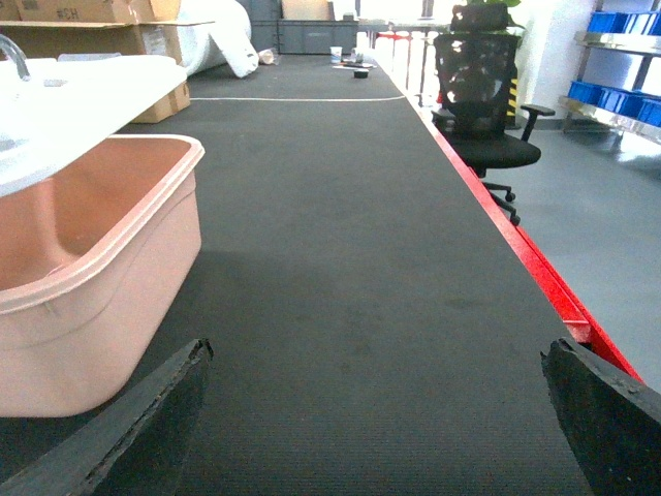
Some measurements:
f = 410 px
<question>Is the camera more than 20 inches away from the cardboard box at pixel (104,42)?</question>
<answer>Yes.</answer>
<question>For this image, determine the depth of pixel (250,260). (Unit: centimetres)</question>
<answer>Around 54.1 centimetres.</answer>
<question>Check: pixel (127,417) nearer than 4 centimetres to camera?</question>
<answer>No.</answer>
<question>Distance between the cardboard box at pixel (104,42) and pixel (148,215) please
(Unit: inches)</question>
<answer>Around 39.1 inches.</answer>
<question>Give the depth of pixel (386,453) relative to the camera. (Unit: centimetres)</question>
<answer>Around 31.5 centimetres.</answer>
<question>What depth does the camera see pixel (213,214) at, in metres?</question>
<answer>Around 0.667 metres.</answer>
